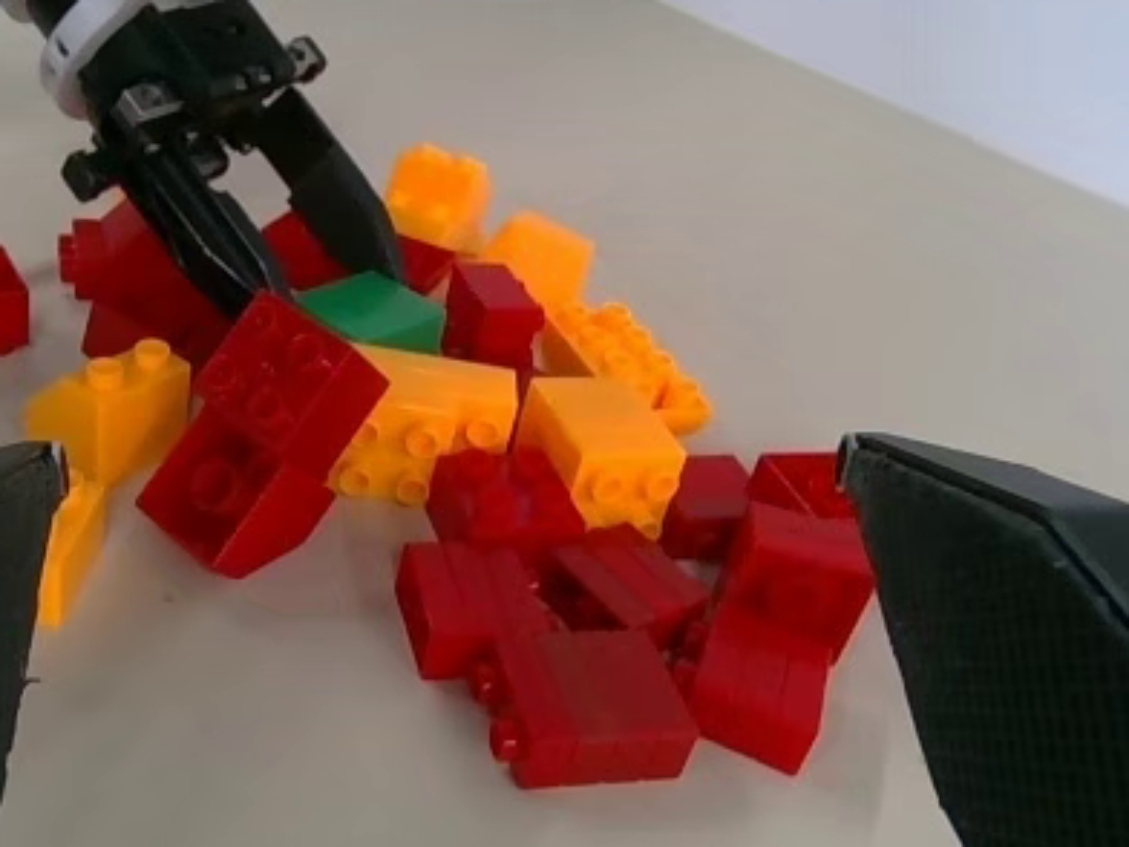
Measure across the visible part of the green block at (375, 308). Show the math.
Actual span ≈ 4.2 cm
Edge pixels: (300, 296), (442, 320)
Apparent span = sqrt((442 - 300)^2 + (320 - 296)^2) = 144 px
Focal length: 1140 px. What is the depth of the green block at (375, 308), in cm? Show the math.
Distance from the camera = focal length * actual span / apparent span = 1140 * 4.2 / 144 = 33.2 cm
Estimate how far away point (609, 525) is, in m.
0.29
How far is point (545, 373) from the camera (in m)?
0.36
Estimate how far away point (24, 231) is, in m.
0.40
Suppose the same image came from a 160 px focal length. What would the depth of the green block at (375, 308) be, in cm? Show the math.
Distance from the camera = focal length * actual span / apparent span = 160 * 4.2 / 144 = 4.7 cm
